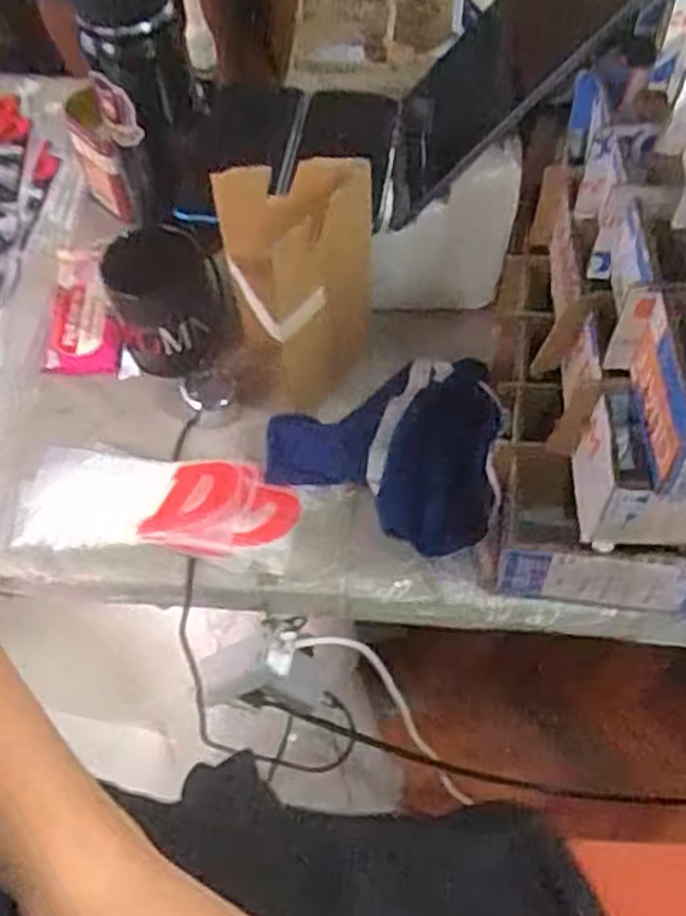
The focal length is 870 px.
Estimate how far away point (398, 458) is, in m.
0.630
